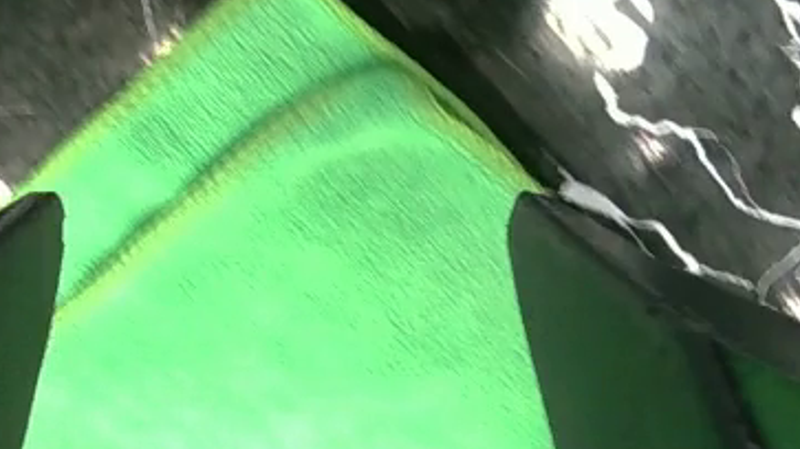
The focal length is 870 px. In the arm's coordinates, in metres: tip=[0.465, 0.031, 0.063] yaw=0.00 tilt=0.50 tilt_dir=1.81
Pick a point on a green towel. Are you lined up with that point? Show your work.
Green towel: pixel (287, 423)
Where the gripper would land: (311, 113)
Offset right in the image ≈ -0.007 m
Offset up in the image ≈ -0.094 m
Image right, in the arm's axes = (cos(yaw), sin(yaw)) = (cos(0.00), sin(0.00)) = (1.000, 0.000)
Image up, in the arm's axes = (-sin(yaw), cos(yaw)) = (0.000, 1.000)
Move = offset right · image right + offset up · image up = -0.007 · (1.000, 0.000) + (-0.094) · (0.000, 1.000) = (-0.007, -0.094) m
Goal = tip + move = (0.465, 0.031) + (-0.007, -0.094) = (0.458, -0.063) m
Distance to move = √((-0.007)² + (-0.094)²) = 0.094 m
Lined up (within 0.02 m)? 0.094 ≥ 0.02, so no
